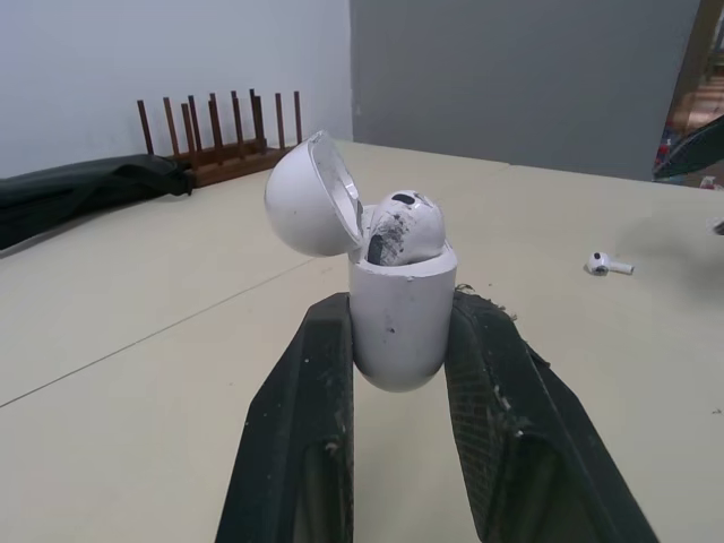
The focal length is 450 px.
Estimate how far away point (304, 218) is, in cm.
7.5
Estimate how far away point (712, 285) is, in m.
0.28
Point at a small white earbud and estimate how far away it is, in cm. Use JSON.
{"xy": [600, 265], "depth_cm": 30.2}
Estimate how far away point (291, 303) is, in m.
0.29
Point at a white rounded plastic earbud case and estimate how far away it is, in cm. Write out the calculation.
Position in the image: (401, 304)
Endpoints: (304, 142), (440, 365)
Size in the image = √((440 - 304)² + (365 - 142)²) = 261 px
Physical size ≈ 4.8 cm
Depth = focal length × physical size / size in the image = 450 × 4.8 / 261 = 8.3 cm
